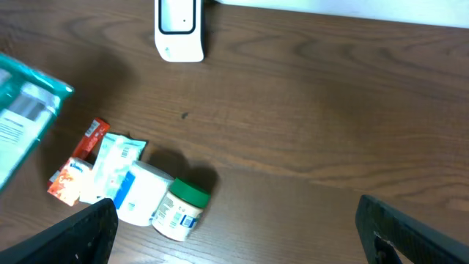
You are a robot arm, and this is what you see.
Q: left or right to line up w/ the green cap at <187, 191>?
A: Left.
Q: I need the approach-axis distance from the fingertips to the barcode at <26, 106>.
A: Approximately 26.8 cm.
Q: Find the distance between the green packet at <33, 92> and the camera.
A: Approximately 36.6 cm.
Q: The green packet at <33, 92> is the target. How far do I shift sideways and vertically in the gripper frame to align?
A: Left by 31.2 cm and down by 2.7 cm.
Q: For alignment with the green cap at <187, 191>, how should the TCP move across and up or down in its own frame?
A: Left by 7.1 cm and down by 17.0 cm.
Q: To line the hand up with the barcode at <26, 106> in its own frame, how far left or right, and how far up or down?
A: Left by 31.5 cm and down by 4.4 cm.
